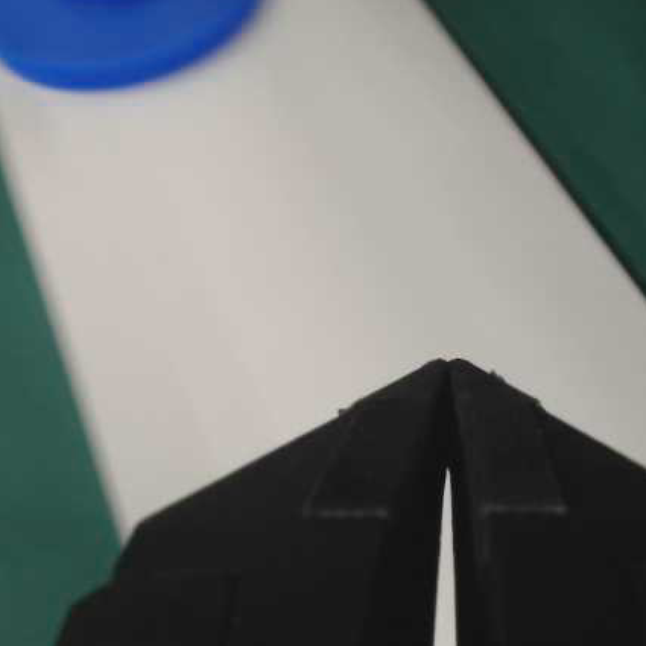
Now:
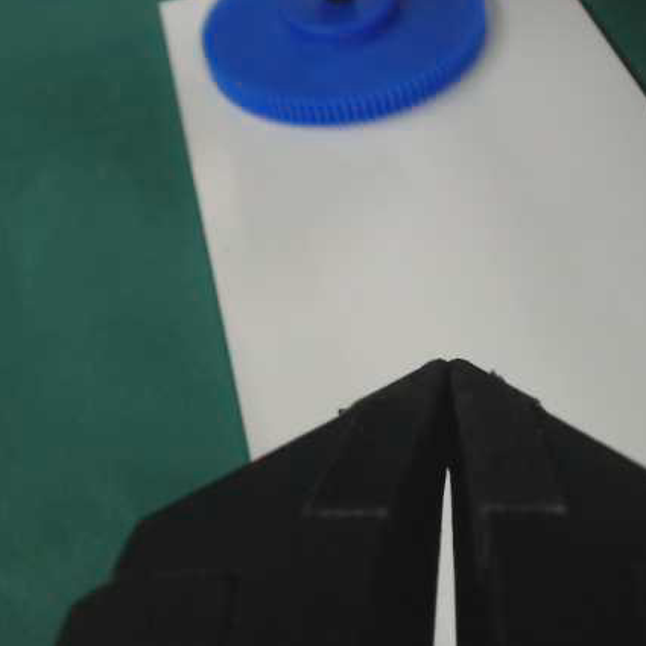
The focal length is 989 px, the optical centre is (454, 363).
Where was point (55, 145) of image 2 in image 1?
out of view
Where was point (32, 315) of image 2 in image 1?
out of view
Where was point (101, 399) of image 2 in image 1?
out of view
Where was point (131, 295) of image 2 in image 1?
out of view
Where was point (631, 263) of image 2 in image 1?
[473, 272]
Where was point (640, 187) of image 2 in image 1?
[475, 194]
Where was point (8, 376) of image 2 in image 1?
out of view
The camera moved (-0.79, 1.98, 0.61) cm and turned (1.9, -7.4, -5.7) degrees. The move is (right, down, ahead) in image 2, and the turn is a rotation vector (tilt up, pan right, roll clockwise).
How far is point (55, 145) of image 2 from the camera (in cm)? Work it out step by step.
Same point in image 1: out of view, so can't triangulate
Depth by eye ≈ 51.0 cm
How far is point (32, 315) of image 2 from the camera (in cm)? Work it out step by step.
Same point in image 1: out of view, so can't triangulate
Depth by eye ≈ 43.9 cm
